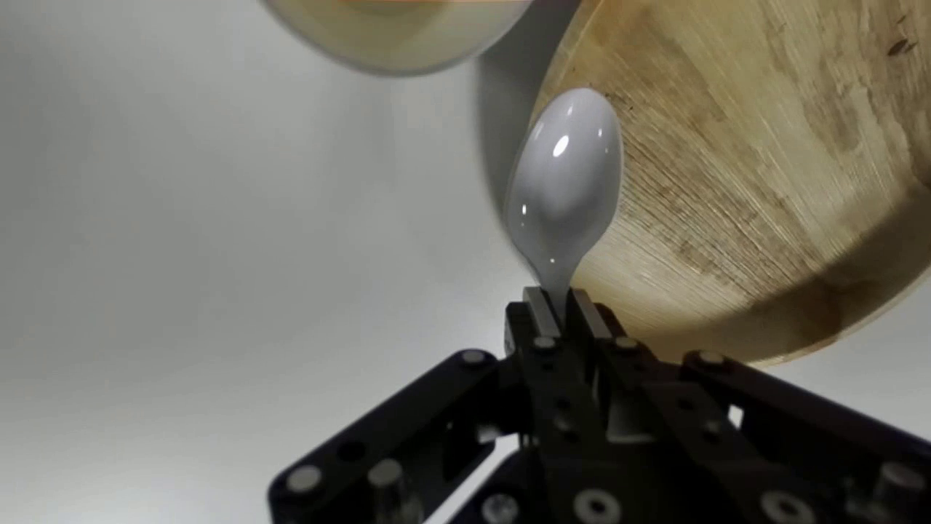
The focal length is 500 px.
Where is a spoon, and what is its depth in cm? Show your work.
Location: (564, 175)
Endpoints: (515, 169), (611, 220)
Span in pixels = sqrt((611 - 515)**2 + (220 - 169)**2) = 109 px
True span ~ 3.8 cm
Depth = focal length * true span / span in pixels = 500 * 3.8 / 109 = 17.4 cm
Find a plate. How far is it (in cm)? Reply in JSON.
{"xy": [727, 145], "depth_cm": 24.5}
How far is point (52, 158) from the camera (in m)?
0.197
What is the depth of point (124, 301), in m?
0.231
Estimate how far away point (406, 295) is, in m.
0.256
